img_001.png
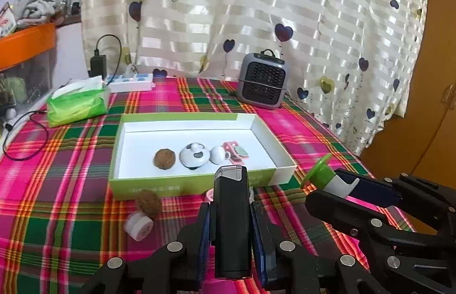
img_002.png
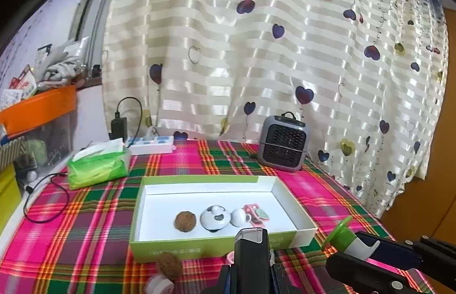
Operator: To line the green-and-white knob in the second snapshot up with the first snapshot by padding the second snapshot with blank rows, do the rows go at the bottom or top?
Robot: Bottom.
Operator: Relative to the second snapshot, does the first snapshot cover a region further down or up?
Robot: Down.
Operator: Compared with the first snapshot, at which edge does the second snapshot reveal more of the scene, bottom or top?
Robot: Top.
